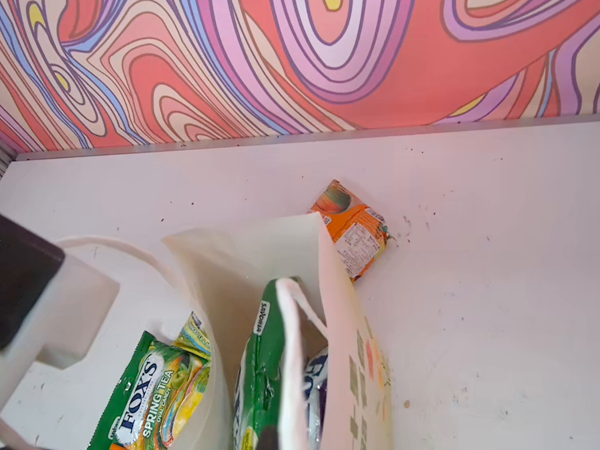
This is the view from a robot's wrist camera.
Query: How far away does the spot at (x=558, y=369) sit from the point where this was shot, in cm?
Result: Its depth is about 38.1 cm.
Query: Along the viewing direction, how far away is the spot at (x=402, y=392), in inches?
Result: Depth: 15.3 in.
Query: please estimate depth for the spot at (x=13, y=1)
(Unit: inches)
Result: Somewhere near 19.7 in.
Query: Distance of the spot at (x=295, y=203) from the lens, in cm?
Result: Roughly 54.6 cm from the viewpoint.
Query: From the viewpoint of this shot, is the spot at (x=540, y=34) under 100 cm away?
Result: Yes
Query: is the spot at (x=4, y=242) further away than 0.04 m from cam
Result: Yes
